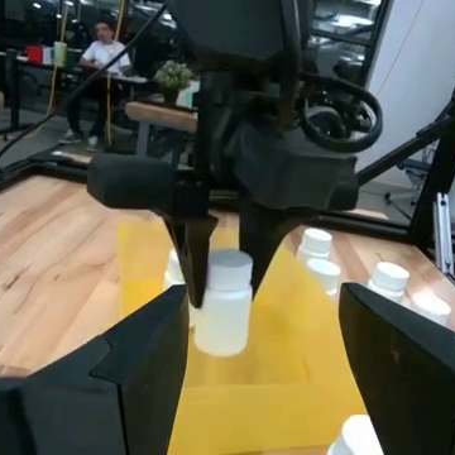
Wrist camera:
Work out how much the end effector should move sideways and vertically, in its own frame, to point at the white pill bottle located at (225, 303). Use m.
The alignment correction needed for the white pill bottle located at (225, 303) in the gripper's frame is 0.015m to the left and 0.086m down.
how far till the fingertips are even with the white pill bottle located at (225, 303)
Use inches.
The white pill bottle located at (225, 303) lies ahead of the gripper tips, along the gripper axis, by 5.9in.
